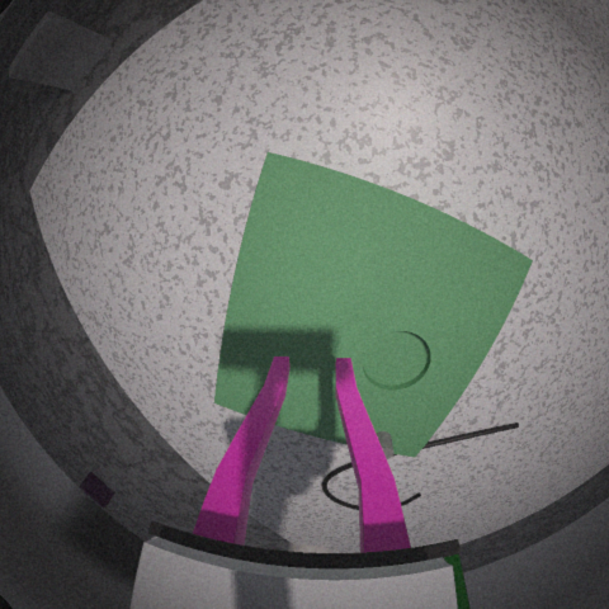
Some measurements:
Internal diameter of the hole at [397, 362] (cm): 5.2
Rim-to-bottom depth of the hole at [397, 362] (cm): 0.7
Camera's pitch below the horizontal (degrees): 68
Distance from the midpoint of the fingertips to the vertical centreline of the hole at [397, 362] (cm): 6.2
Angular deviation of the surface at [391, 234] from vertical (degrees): 90
